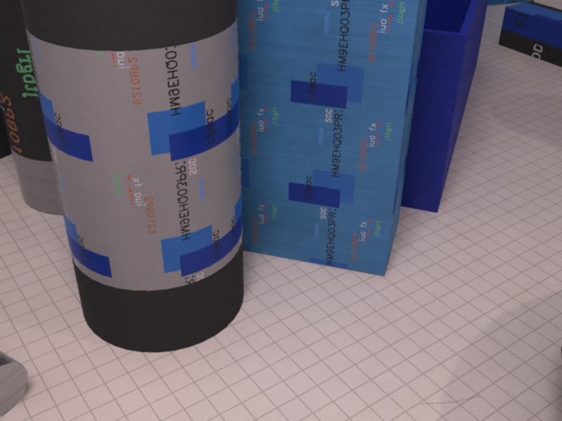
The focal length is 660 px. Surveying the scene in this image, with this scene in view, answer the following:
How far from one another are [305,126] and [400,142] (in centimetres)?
4.9

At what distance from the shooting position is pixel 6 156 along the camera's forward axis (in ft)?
1.638

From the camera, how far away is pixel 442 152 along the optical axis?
1.367 ft

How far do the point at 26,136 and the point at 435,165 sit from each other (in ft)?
0.840

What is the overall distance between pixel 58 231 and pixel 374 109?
216mm

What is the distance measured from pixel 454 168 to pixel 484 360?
0.648 feet

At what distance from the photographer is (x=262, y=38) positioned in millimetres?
327

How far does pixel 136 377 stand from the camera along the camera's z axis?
31.6cm

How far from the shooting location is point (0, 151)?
49.4 centimetres

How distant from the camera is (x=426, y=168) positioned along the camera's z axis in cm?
42.6

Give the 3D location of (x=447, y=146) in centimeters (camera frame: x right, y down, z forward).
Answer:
(10.4, -4.0, 41.4)

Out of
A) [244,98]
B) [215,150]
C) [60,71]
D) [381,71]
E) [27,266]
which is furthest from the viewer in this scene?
[27,266]

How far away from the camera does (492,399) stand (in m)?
0.307

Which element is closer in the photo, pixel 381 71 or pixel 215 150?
pixel 215 150

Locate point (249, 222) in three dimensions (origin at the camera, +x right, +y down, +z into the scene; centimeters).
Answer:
(-1.9, 0.7, 38.9)

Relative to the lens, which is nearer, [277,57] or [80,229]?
[80,229]

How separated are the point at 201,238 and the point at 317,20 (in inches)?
4.61

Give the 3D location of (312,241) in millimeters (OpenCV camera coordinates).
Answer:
(19, 18, 383)

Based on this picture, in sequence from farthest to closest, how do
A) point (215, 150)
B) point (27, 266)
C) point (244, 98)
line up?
point (27, 266)
point (244, 98)
point (215, 150)

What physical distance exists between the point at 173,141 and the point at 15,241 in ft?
0.618

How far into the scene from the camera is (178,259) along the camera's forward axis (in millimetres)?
303

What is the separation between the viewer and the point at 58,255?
1.300 feet
